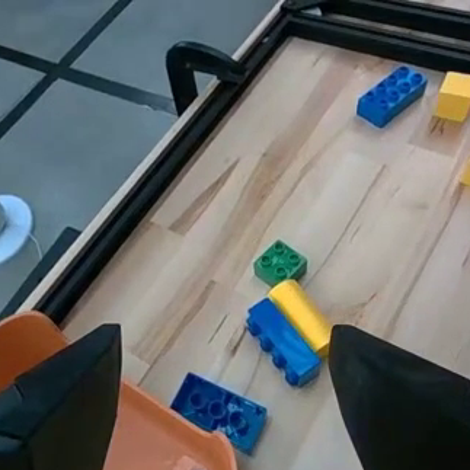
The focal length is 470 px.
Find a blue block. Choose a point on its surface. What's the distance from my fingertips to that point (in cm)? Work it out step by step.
Where the fingertips would meet: pixel (230, 348), depth ~ 11.0 cm
Blue block: pixel (218, 408), depth ~ 34.2 cm
Forward = object depth - fingertip depth = 34.2 - 11.0 = 23.2 cm
Right of the fingertips ~ 1.4 cm
Down from the fingertips ~ 8.4 cm
Straight-line distance = sqrt(forward**2 + right**2 + down**2) = sqrt(23.2**2 + 1.4**2 + 8.4**2) = 24.7 cm
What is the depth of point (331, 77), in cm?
51.2
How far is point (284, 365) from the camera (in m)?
0.346
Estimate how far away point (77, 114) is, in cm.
186.8
